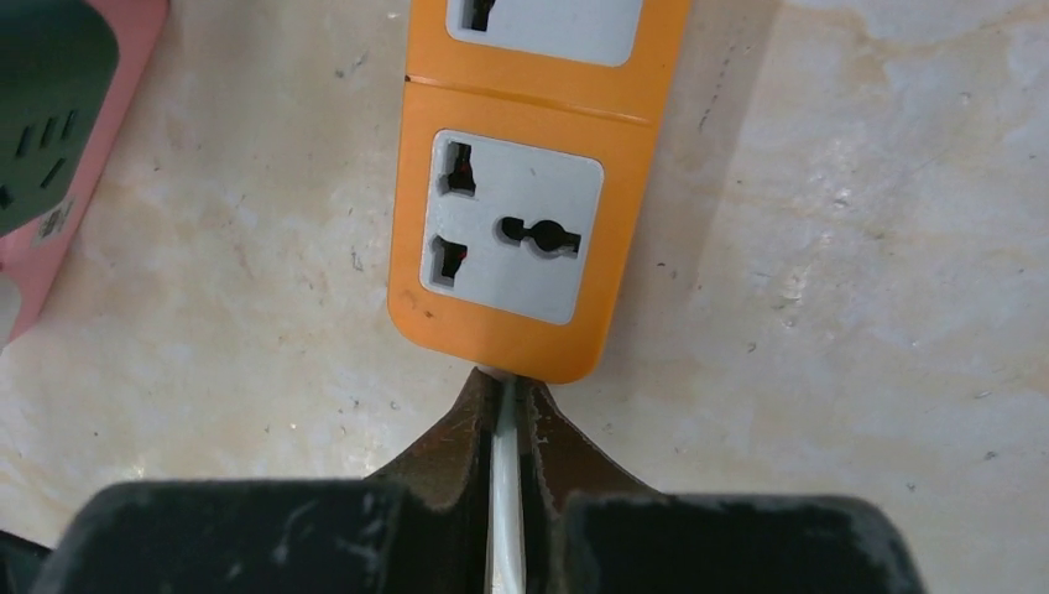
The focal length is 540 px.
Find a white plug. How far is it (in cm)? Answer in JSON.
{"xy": [515, 192], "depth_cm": 10.2}
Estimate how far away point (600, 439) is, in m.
0.152
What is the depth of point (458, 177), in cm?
10.7
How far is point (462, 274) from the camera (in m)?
0.111
